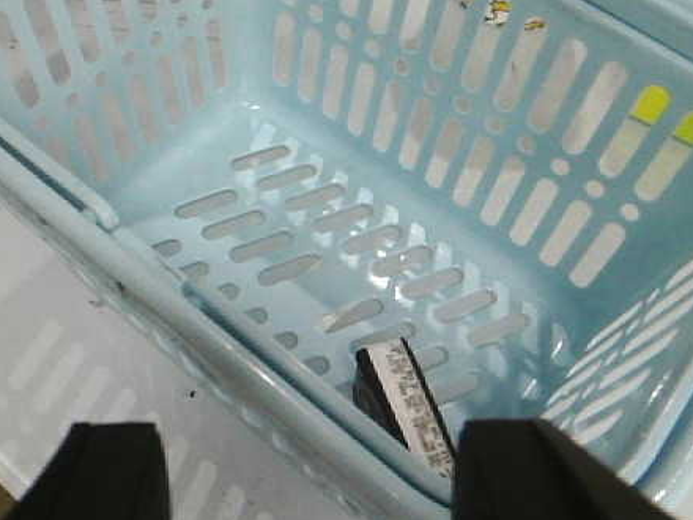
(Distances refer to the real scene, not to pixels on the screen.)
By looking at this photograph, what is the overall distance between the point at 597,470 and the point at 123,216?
1.249 ft

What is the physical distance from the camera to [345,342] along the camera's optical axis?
416 millimetres

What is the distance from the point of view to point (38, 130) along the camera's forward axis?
0.358 meters

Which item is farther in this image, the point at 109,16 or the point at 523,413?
the point at 523,413

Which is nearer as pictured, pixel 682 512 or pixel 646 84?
pixel 646 84

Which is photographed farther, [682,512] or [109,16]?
[682,512]

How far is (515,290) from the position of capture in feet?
1.453

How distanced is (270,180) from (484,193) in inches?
5.01

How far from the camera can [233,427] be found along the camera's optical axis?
394 millimetres

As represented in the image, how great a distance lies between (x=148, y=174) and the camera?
1.478 ft

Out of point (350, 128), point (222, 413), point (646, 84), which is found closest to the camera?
point (646, 84)

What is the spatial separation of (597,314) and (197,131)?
250 mm

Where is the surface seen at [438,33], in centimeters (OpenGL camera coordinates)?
(4.4, 10.8, -37.7)

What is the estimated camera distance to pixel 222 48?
0.443 meters

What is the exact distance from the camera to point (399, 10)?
382 mm

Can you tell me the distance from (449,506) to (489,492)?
0.106 meters

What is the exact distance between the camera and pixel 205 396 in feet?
1.313

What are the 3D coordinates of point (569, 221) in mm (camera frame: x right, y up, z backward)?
(111, 19, -399)

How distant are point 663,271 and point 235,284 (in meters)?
0.214

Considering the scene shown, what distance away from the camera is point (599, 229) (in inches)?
15.33

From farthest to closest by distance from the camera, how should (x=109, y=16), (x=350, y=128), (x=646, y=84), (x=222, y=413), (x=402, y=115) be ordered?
(x=350, y=128), (x=402, y=115), (x=222, y=413), (x=109, y=16), (x=646, y=84)

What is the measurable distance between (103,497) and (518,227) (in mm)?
356

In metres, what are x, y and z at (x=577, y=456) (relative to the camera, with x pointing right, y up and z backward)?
(0.029, -0.025, -0.102)
